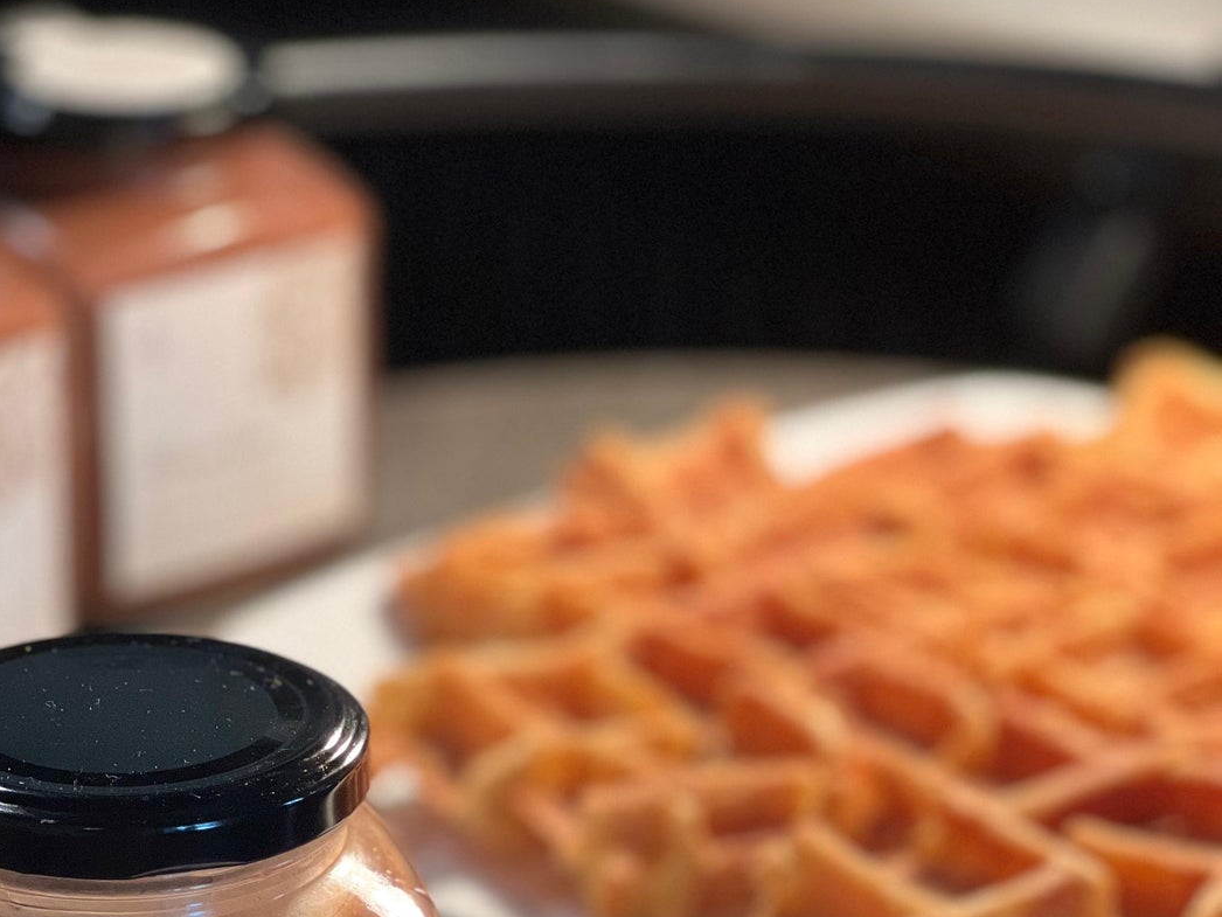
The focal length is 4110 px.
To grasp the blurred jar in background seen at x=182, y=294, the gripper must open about 0.070 meters.
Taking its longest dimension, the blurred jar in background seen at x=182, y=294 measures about 0.130 meters.
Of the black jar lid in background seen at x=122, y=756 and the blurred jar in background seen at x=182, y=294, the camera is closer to the black jar lid in background.
